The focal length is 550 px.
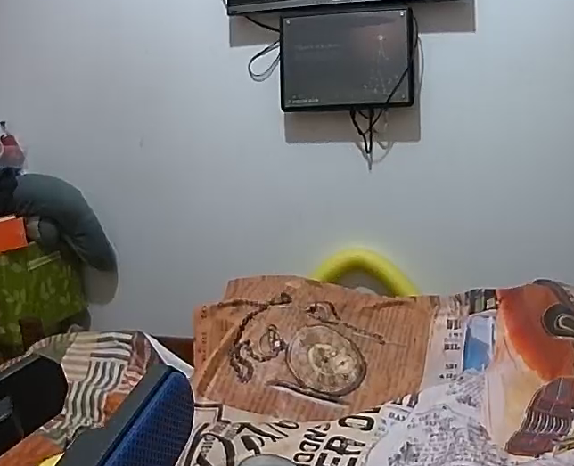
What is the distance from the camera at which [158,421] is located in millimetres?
105

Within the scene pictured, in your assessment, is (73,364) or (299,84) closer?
(73,364)

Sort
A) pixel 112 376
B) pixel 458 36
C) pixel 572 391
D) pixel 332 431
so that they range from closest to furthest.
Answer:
pixel 332 431 < pixel 572 391 < pixel 112 376 < pixel 458 36

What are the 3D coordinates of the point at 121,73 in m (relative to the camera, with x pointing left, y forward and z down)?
(0.598, 1.819, -0.540)

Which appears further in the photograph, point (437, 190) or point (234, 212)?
point (234, 212)

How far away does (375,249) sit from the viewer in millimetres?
1686

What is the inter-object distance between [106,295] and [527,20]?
173.3 cm

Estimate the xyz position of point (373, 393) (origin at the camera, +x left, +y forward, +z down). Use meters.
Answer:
(-0.124, 0.806, 0.244)

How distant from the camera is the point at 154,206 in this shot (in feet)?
6.162

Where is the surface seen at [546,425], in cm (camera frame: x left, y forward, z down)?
(-30.2, 58.1, 23.7)

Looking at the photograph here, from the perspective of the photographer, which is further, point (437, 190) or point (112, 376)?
point (437, 190)

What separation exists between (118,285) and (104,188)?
356 mm

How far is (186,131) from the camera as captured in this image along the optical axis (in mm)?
1788

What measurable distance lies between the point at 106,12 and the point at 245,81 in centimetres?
62.0

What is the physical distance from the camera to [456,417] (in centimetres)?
59.6

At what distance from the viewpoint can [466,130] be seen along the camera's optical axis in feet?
5.019

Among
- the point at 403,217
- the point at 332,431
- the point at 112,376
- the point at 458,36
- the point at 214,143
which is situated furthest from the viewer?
the point at 214,143

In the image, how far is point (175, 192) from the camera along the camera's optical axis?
184.5 cm

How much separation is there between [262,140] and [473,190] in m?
0.670

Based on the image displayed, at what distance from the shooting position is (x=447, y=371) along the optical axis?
0.849m

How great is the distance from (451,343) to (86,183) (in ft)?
4.921

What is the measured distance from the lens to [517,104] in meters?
1.469

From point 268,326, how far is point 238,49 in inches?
42.84
